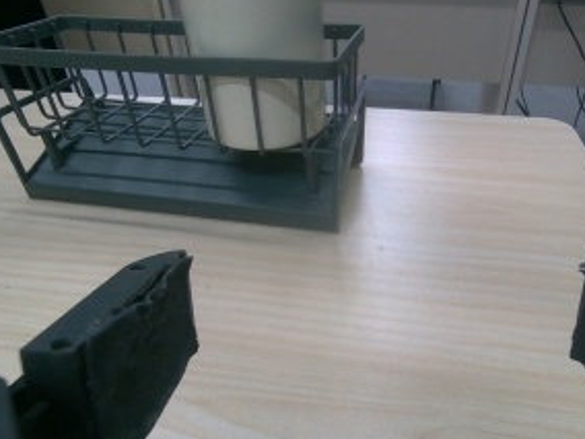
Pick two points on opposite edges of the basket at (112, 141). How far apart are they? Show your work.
Real size ≈ 13.8 cm
Edges: (158, 210), (164, 20)
Size in pixels = √((164 − 158)² + (210 − 20)²) = 190 px
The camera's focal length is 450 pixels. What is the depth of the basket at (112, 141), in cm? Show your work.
Depth = focal length × real size / size in pixels = 450 × 13.8 / 190 = 32.7 cm
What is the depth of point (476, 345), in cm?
21.2
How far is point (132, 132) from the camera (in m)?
0.338
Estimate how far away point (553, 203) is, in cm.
31.1
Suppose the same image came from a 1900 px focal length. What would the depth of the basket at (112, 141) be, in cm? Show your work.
Depth = focal length × real size / size in pixels = 1900 × 13.8 / 190 = 138.0 cm
